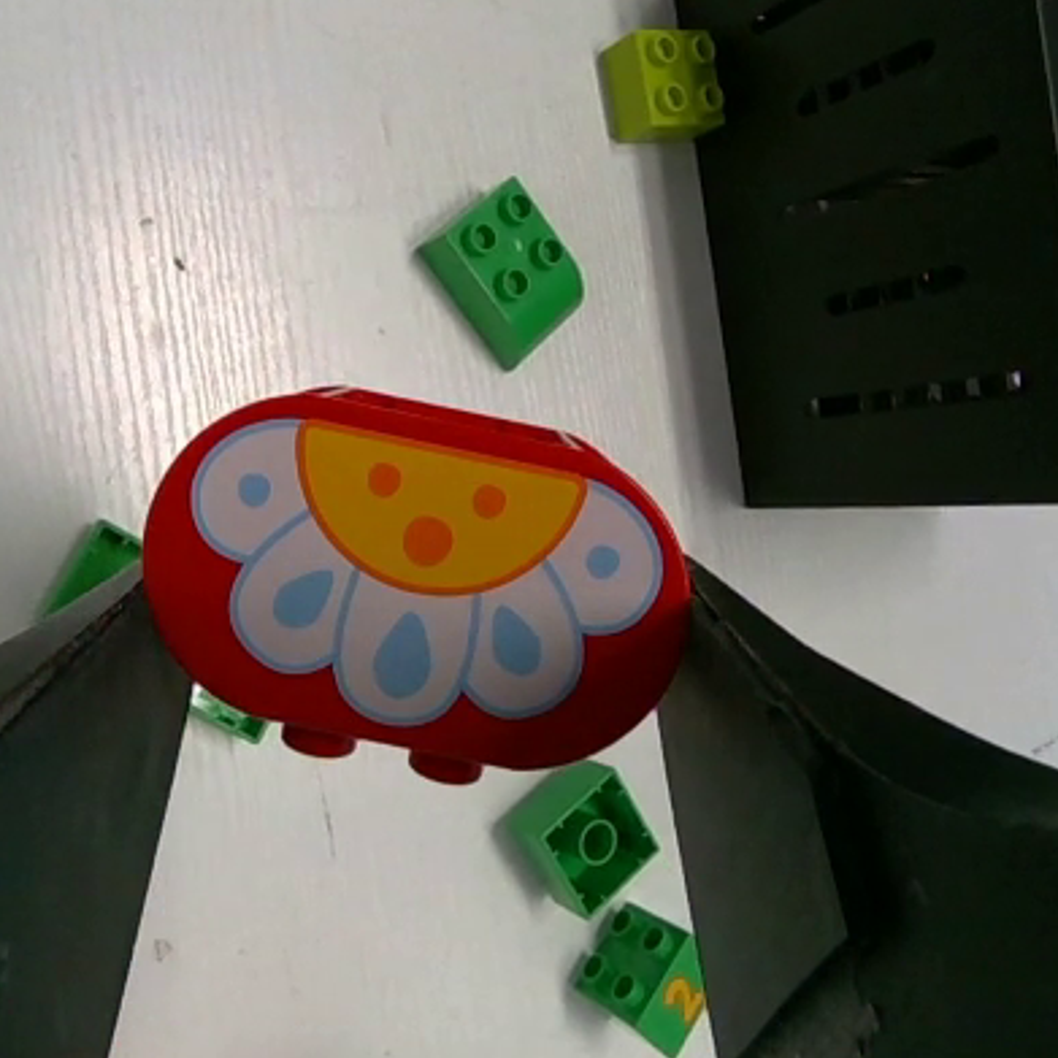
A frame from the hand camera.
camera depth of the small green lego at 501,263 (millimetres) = 311
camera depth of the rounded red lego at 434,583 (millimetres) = 120
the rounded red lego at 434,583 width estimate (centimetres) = 3.9
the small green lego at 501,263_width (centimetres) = 3.6
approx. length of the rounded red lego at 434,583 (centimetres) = 6.3
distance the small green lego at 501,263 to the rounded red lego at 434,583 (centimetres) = 20.4
